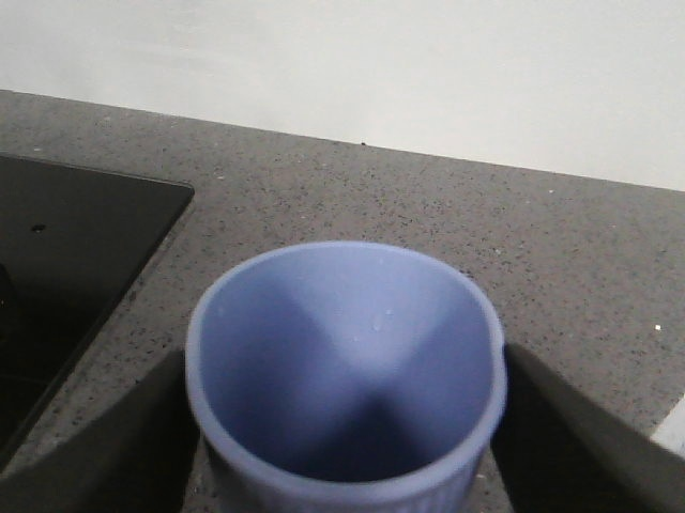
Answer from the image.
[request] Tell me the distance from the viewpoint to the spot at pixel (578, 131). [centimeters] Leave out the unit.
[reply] 40.7
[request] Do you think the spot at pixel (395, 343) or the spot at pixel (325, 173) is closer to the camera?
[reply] spot at pixel (395, 343)
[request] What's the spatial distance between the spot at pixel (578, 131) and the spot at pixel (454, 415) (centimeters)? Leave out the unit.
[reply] 33.3
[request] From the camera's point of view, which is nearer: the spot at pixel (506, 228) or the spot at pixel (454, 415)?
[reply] spot at pixel (454, 415)
